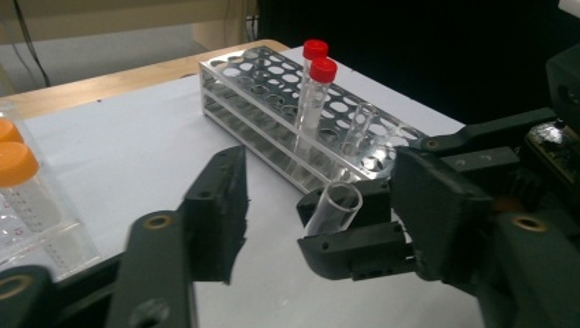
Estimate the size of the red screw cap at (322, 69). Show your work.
True size ≈ 2.0 cm
Opposite edges: (310, 67), (336, 73)
Size in pixels = √((336 - 310)² + (73 - 67)²) = 27 px
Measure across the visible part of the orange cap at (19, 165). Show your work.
True size ≈ 2.0 cm
Opposite edges: (19, 142), (19, 183)
Size in pixels = 183 - 142 = 41 px
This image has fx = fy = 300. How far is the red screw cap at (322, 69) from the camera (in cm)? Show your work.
Distance = focal length · true size / size in pixels = 300 · 2.0 / 27 = 22.2 cm
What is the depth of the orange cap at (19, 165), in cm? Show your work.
Distance = focal length · true size / size in pixels = 300 · 2.0 / 41 = 14.6 cm
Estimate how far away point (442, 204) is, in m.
0.072
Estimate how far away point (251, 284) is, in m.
0.231
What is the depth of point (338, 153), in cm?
24.7
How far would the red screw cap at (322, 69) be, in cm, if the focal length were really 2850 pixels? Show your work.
Distance = focal length · true size / size in pixels = 2850 · 2.0 / 27 = 211.1 cm
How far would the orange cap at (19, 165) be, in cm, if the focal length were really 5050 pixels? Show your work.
Distance = focal length · true size / size in pixels = 5050 · 2.0 / 41 = 246.3 cm
